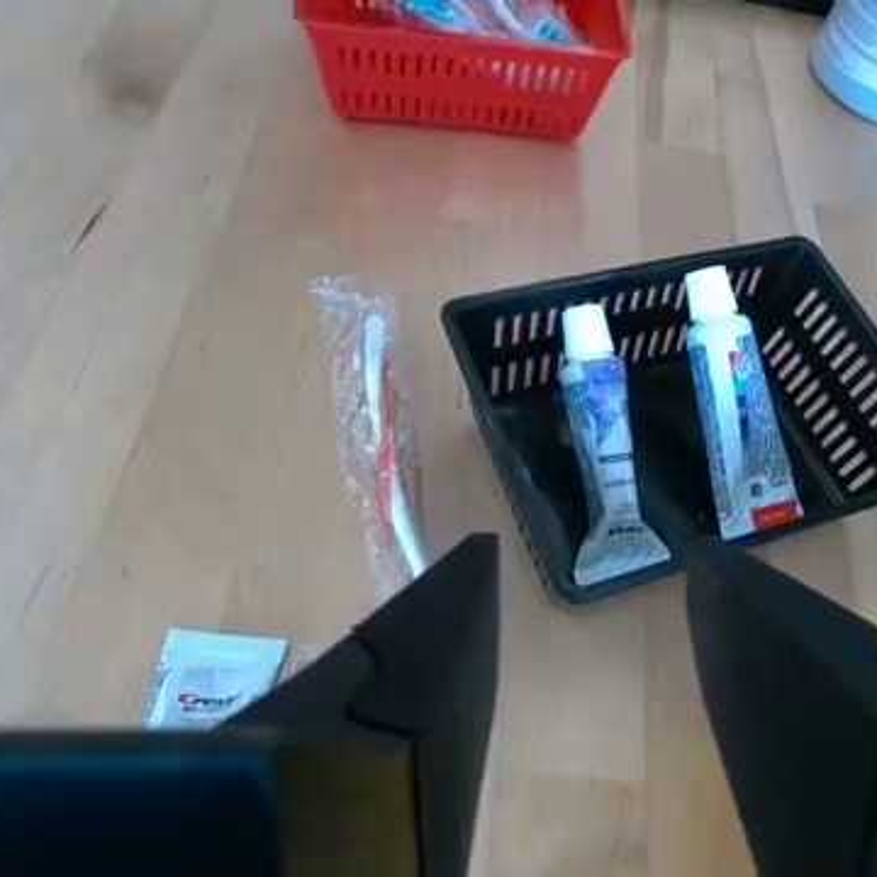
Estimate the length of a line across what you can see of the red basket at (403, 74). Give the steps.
Physical span: about 13.5 cm
Edge pixels: (320, 69), (615, 69)
Span in the image = 615 - 320 = 295 px
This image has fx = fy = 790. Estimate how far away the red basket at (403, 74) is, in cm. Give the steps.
Distance = focal length * physical span / span in the image = 790 * 13.5 / 295 = 36.2 cm
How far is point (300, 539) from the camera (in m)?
0.27
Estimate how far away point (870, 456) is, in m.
0.30
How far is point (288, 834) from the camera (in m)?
0.04
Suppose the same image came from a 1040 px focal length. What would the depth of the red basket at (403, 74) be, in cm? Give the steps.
Distance = focal length * physical span / span in the image = 1040 * 13.5 / 295 = 47.6 cm
